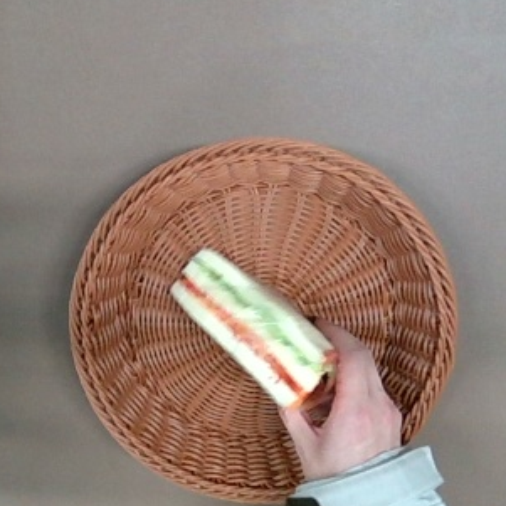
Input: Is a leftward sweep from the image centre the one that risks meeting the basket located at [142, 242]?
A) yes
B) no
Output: A) yes
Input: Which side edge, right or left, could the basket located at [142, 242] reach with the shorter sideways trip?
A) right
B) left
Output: B) left
